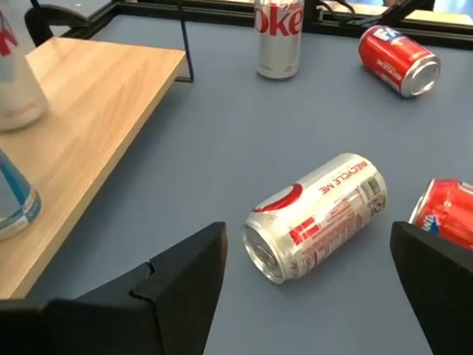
(1) If the image were flipped top to bottom before planning, on which side, left or right, would the silver-and-red can near (405, 64) appear?
Solution: Right
(2) Imagine wiping the image blank with a sideways stroke beginning at the left border. Does the silver-and-red can near (405, 64) vanish ahead of the centre point?
Solution: No
(3) Viewing this photo on a small screen that starts at the top and scrolls down, which of the silver-red can near (302, 223) or the silver can near (2, 92) comes into view first?
Solution: The silver can
(4) If the camera's near clipping plane were pushed steadily outward, which of the silver-and-red can near (405, 64) or the silver-red can near (302, 223) would get clipped first?
Solution: The silver-red can
(5) Coming at the silver can near (2, 92) from the same side as the silver-red can near (302, 223): is that the left or right in the camera image?
Solution: Right
(6) If I crop a thin strip at a time from the left side, which of the silver can near (2, 92) or the silver-red can near (302, 223) stays in the picture longer?
Solution: The silver-red can
